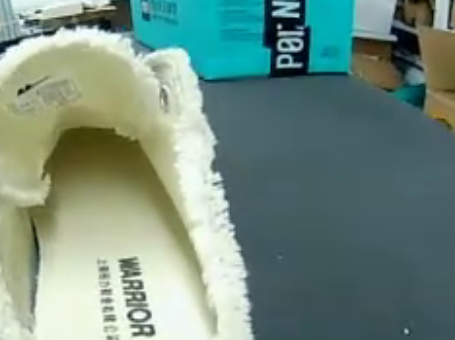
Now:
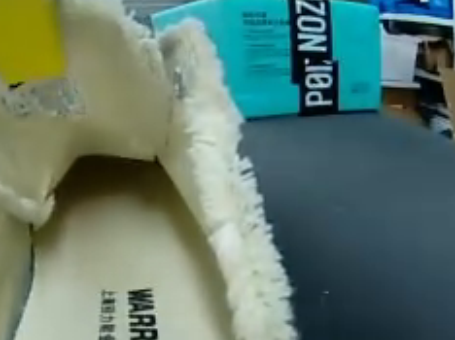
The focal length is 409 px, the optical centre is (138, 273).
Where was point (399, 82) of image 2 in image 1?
[375, 34]
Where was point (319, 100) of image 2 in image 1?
[290, 62]
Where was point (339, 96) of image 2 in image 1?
[309, 59]
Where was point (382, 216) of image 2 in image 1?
[336, 186]
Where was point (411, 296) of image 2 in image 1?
[353, 262]
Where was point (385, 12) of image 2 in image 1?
out of view
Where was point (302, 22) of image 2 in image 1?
out of view
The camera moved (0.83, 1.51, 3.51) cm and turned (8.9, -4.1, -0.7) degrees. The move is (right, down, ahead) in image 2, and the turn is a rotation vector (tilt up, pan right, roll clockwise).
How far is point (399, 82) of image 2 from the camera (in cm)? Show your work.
Match in image 1: (375, 34)
Lens distortion: too large to triangulate
Depth ~ 152.8 cm
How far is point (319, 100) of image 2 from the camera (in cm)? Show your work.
Match in image 1: (290, 62)
Lens distortion: too large to triangulate
Depth ~ 42.0 cm
